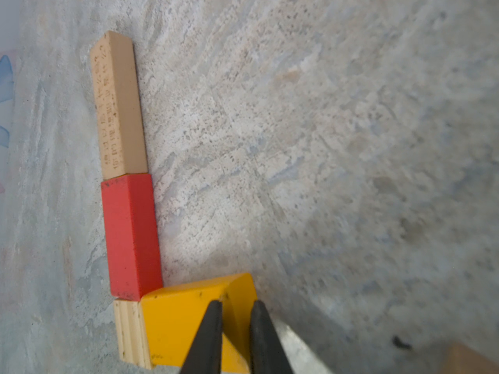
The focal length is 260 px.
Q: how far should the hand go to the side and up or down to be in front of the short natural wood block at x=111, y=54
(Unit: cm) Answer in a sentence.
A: Translate 7.1 cm to the left and 7.5 cm up.
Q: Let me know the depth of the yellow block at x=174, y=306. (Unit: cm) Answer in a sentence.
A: It's roughly 11.2 cm from the lens.
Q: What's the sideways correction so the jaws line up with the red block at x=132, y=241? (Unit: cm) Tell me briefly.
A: Around 5.5 cm to the left.
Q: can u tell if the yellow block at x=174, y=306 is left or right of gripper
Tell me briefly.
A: The yellow block at x=174, y=306? left.
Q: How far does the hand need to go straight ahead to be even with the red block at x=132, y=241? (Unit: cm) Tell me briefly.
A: About 3.9 cm, forward only.
